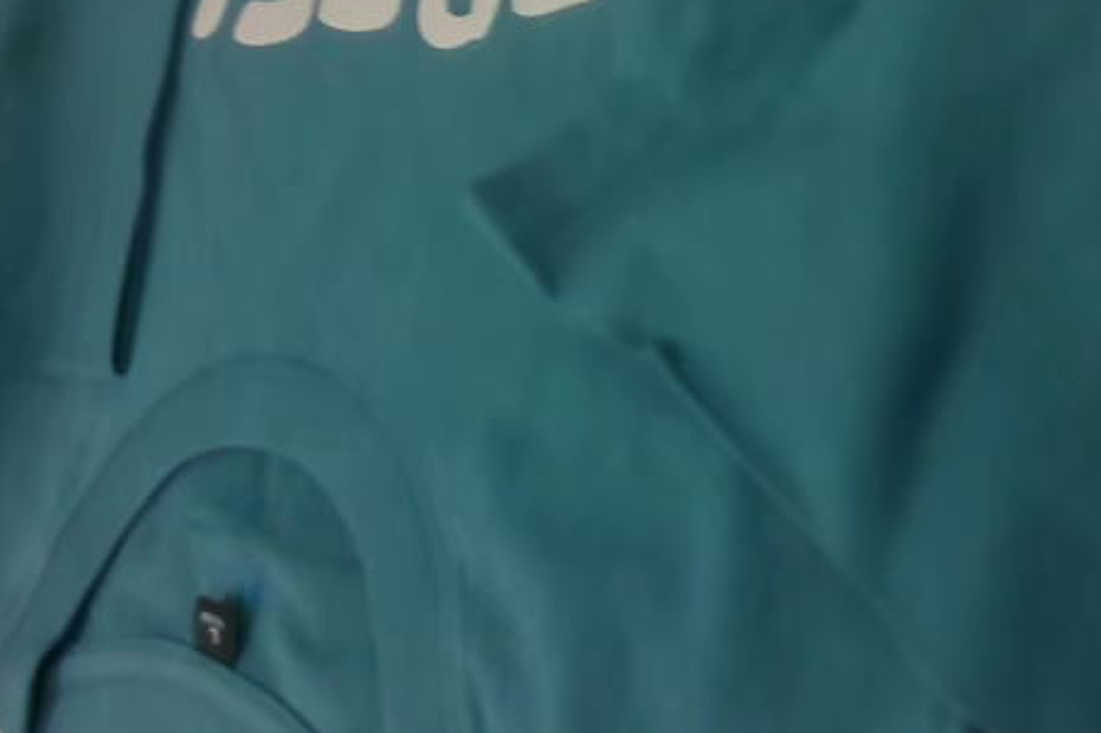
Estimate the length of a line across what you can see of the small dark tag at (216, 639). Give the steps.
Real size: about 1.4 cm
Endpoints: (216, 601), (216, 661)
Size in pixels = 661 - 601 = 60 px
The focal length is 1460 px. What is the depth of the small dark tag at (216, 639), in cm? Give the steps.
Distance = focal length * real size / size in pixels = 1460 * 1.4 / 60 = 34.1 cm
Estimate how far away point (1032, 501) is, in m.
0.21
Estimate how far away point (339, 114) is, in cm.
37.6
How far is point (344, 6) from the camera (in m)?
0.39
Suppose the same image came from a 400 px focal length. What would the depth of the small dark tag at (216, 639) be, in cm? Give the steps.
Distance = focal length * real size / size in pixels = 400 * 1.4 / 60 = 9.3 cm
